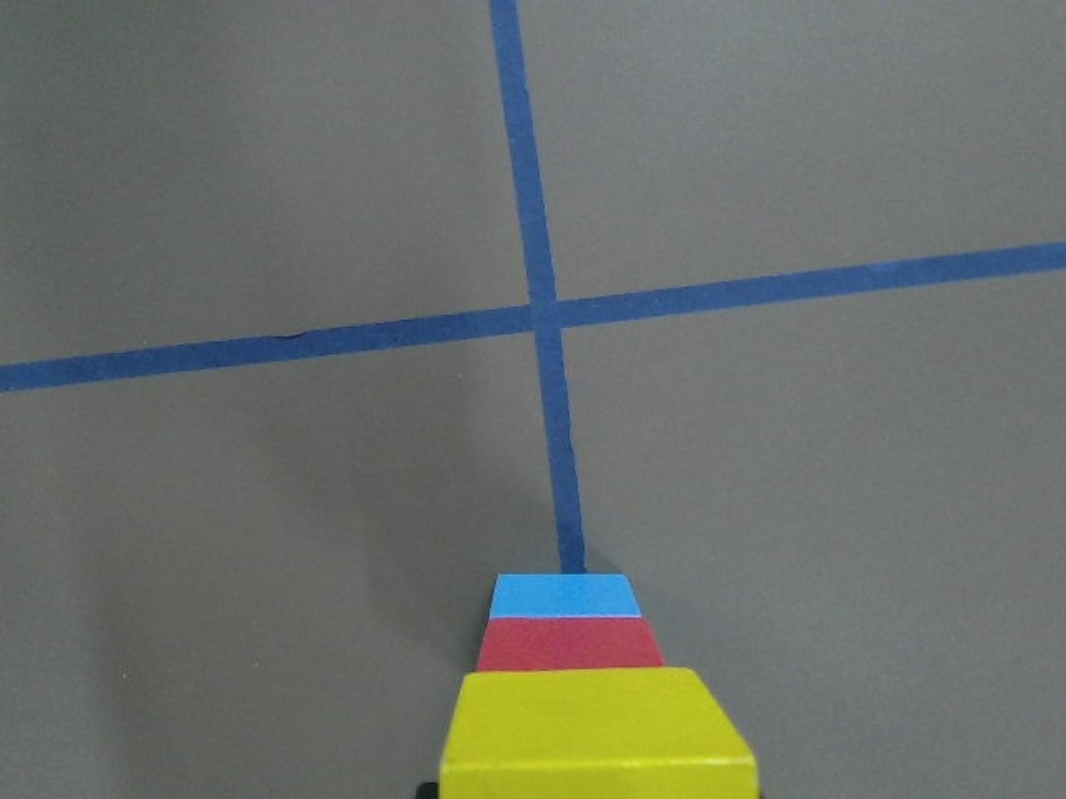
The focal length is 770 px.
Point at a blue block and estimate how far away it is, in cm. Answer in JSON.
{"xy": [523, 595], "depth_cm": 26.6}
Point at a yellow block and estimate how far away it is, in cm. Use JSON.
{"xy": [620, 733], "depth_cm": 14.2}
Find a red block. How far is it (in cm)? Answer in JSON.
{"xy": [520, 645], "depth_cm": 22.1}
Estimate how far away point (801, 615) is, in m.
0.293
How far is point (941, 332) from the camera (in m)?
0.290
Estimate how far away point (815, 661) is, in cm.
29.4
